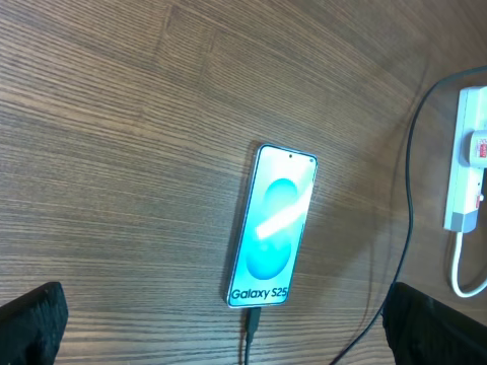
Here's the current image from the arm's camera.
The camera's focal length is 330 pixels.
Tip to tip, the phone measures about 145 millimetres.
